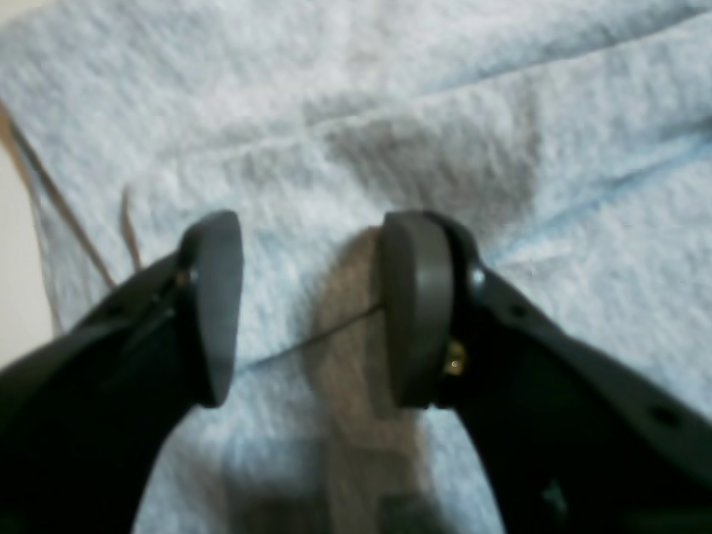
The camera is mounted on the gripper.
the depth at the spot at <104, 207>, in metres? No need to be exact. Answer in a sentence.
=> The spot at <104, 207> is at a depth of 0.12 metres.
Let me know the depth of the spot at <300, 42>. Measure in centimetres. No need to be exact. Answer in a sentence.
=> The distance between the lens and the spot at <300, 42> is 13 centimetres.
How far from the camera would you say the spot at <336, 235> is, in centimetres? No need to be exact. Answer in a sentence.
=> From the viewpoint of this photo, the spot at <336, 235> is 12 centimetres away.
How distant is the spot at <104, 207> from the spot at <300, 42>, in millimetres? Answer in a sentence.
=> Measured in 3D, the distance from the spot at <300, 42> to the spot at <104, 207> is 72 millimetres.
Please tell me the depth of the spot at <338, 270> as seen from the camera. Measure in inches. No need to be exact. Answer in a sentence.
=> Measured from the camera, the spot at <338, 270> is 5 inches away.
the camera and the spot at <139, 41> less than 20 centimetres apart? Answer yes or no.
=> yes
